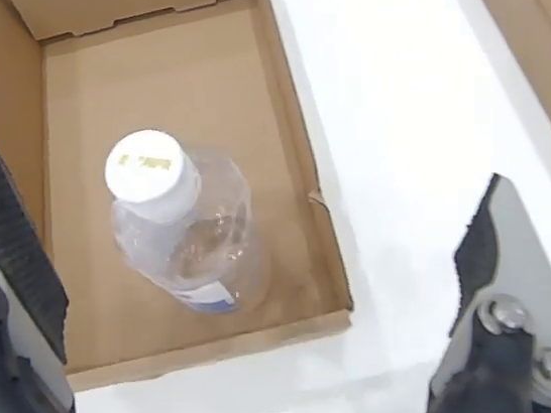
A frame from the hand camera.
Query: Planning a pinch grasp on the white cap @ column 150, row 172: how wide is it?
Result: 2.8 centimetres
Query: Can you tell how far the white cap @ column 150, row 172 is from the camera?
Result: 17.1 centimetres
